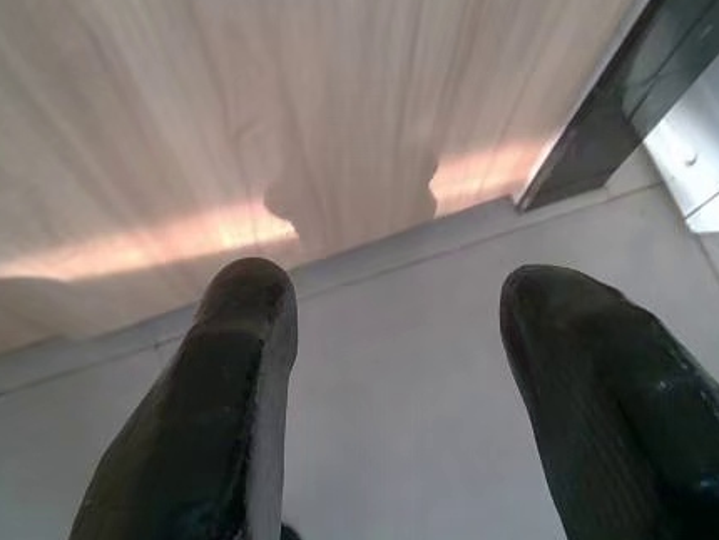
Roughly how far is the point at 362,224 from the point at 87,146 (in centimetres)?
30.4

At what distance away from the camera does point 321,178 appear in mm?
488

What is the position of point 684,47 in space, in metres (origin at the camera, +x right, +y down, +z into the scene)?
(0.233, -0.160, 0.490)

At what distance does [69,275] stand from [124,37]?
10.11 inches

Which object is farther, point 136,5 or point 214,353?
point 136,5

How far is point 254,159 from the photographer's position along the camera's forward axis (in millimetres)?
425

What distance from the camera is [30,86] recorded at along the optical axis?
28.8 cm

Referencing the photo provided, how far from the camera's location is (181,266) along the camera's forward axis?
550mm

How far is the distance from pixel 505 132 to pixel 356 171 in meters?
0.127

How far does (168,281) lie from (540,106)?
333 millimetres

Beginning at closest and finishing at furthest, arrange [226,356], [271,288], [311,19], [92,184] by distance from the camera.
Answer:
[226,356] → [271,288] → [311,19] → [92,184]

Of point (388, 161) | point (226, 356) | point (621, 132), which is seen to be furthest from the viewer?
point (621, 132)

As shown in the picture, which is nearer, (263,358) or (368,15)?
(263,358)

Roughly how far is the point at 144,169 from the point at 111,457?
0.349 meters

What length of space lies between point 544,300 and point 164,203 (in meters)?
0.382

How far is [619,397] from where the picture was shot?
0.069 meters

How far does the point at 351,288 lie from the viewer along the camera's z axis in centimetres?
69.2

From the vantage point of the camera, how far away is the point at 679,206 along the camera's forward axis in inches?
28.43

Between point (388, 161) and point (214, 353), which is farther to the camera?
point (388, 161)

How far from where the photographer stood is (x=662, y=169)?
0.717 metres

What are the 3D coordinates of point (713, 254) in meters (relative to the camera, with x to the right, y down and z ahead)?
(0.371, -0.016, 0.727)

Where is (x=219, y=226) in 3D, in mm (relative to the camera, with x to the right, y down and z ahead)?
(-105, -33, 502)

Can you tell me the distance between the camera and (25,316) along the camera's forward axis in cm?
53.8
